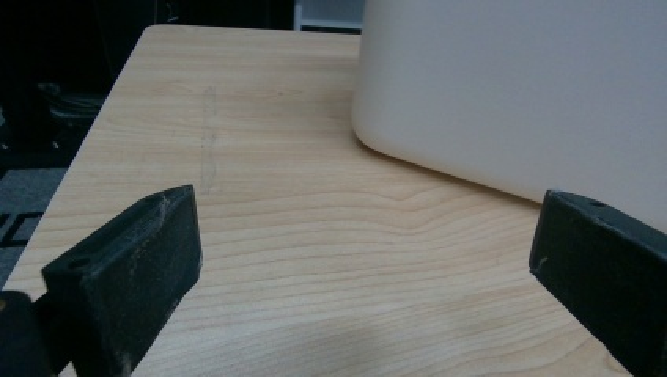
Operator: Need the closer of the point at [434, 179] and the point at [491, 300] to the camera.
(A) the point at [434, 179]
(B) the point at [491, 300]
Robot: B
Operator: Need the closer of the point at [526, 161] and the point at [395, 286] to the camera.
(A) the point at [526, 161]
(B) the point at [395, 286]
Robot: B
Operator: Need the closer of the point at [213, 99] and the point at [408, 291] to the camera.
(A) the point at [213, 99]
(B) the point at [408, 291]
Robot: B
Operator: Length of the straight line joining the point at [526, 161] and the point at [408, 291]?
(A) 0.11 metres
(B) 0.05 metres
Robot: A
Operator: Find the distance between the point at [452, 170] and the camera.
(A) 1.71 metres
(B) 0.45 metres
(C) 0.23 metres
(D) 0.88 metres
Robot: C
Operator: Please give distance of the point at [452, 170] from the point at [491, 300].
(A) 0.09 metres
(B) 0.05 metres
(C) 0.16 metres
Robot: A
